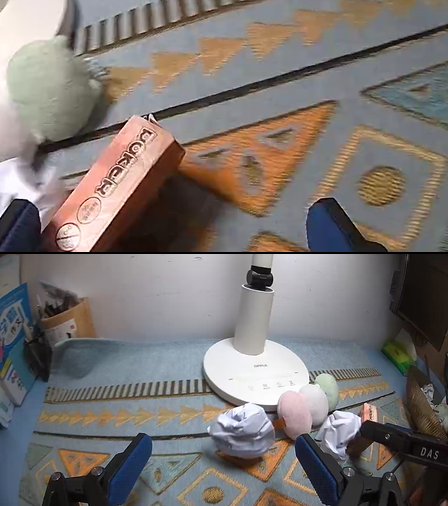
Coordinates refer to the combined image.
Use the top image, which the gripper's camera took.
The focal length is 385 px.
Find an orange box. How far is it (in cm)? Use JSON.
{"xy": [115, 194], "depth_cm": 12.1}
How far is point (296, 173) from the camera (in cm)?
14.5
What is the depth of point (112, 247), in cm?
14.9
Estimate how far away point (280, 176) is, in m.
0.15
